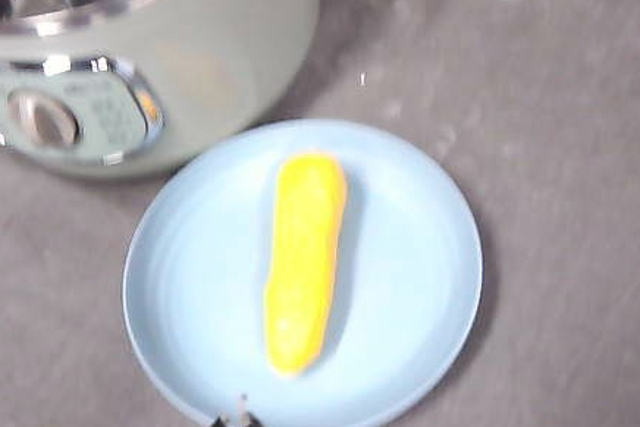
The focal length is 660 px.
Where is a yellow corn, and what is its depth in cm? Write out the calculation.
Position in the image: (303, 261)
Edges: (291, 375), (316, 152)
Apparent size = sqrt((316 - 291)^2 + (375 - 152)^2) = 224 px
Physical size ≈ 13.1 cm
Distance from the camera = focal length * physical size / apparent size = 660 * 13.1 / 224 = 38.6 cm
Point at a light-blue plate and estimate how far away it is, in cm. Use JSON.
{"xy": [410, 269], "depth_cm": 37.8}
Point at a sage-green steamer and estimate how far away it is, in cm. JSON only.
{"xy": [198, 43], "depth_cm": 35.6}
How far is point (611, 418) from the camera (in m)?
0.325
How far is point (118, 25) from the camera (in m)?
0.332
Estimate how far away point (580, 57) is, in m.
0.427
